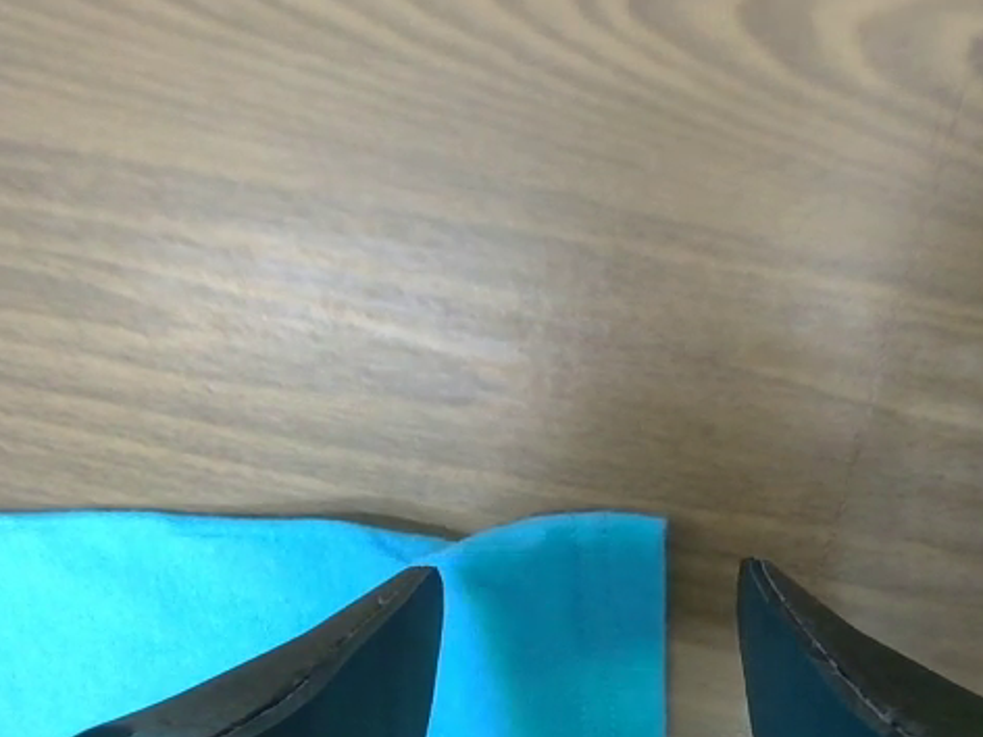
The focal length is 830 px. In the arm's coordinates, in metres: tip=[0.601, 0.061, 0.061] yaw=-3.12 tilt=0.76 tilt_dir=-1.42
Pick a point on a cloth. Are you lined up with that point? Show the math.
Cloth: pixel (86, 617)
Where the gripper would land if lowered vertically: (601, 561)
Error right in the image ≈ -0.122 m
Error up in the image ≈ -0.017 m
Image right, in the arm's axes = (cos(yaw), sin(yaw)) = (cos(-3.12), sin(-3.12)) = (-1.000, -0.022)
Image up, in the arm's axes = (-sin(yaw), cos(yaw)) = (0.022, -1.000)
Move = error right × image right + error up × image up = -0.122 × (-1.000, -0.022) + (-0.017) × (0.022, -1.000) = (0.122, 0.020) m
Goal = tip + move = (0.601, 0.061) + (0.122, 0.020) = (0.723, 0.081) m
Distance to move = √(0.122² + 0.020²) = 0.124 m
Lined up (within 0.02 m)? 0.124 ≥ 0.02, so no
